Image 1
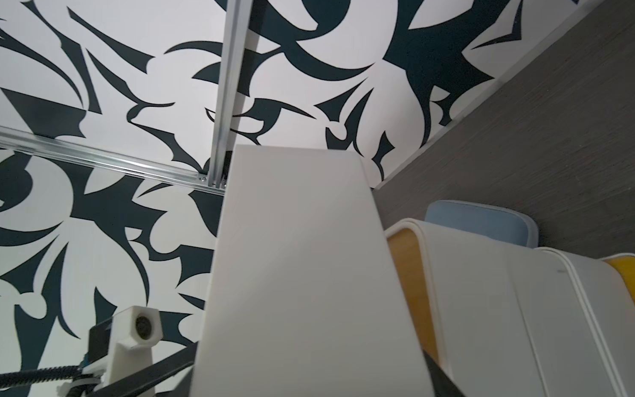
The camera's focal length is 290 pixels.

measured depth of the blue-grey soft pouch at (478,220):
39 cm
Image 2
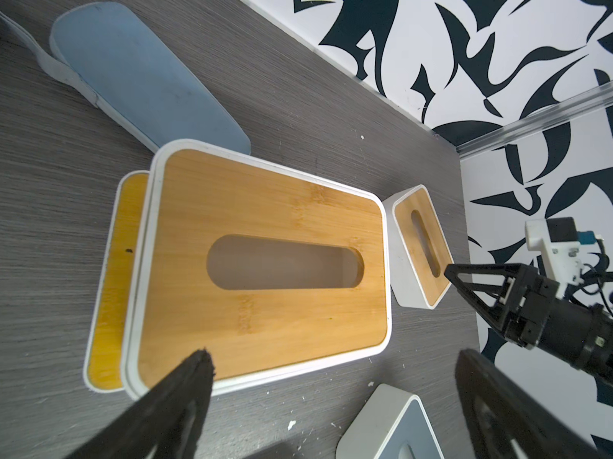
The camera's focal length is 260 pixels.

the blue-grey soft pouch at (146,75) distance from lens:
24 cm
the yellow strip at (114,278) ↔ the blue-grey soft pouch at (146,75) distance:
18 cm
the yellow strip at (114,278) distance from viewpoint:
17 cm
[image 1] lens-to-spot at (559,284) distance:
18 cm
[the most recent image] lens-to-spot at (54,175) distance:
24 cm
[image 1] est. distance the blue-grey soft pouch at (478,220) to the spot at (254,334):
40 cm
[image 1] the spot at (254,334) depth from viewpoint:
7 cm
